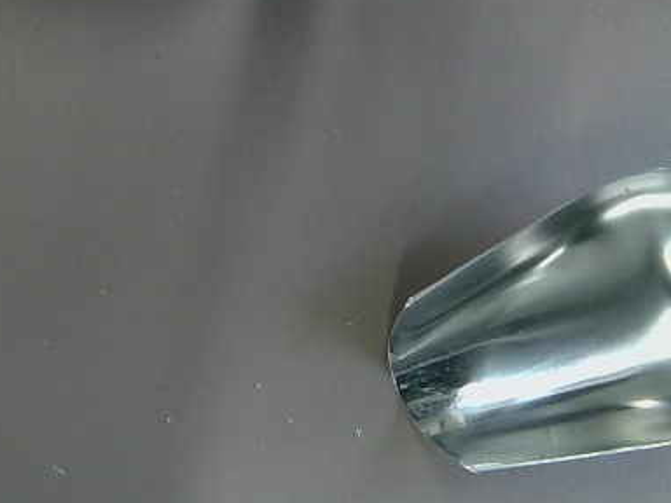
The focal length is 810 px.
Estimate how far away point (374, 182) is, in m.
0.326
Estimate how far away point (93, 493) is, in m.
0.318
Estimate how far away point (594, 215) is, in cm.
29.4
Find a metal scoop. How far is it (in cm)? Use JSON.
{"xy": [603, 318], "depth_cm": 30.4}
